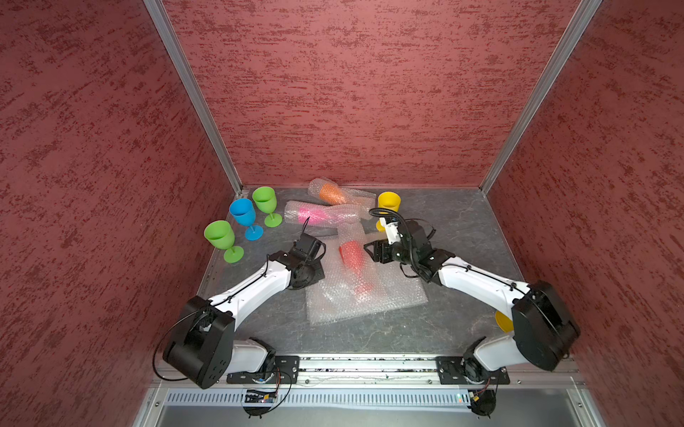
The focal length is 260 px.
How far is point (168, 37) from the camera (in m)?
0.765
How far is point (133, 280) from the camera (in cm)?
66.9
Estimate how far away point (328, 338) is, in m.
0.812
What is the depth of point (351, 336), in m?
0.822
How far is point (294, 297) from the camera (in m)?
0.895
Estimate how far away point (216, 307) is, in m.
0.447
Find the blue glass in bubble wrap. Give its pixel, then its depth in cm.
(241, 209), 99.4 cm
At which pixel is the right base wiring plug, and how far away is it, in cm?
(481, 400), 72.2 cm
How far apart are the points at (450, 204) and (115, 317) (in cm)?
120.0
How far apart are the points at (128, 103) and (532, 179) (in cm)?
128.1
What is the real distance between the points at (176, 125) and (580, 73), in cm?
124.4
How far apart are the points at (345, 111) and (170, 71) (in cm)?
56.6
